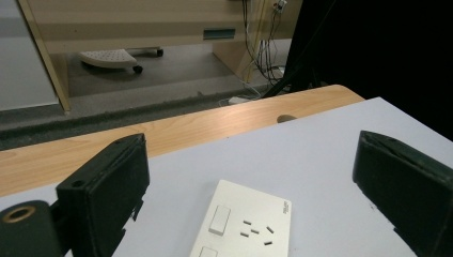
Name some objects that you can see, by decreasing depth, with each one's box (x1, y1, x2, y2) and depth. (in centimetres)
wooden desk: [17, 0, 302, 111], 103.8 cm
wooden desk: [0, 86, 363, 196], 29.3 cm
white wall socket: [190, 180, 292, 257], 23.0 cm

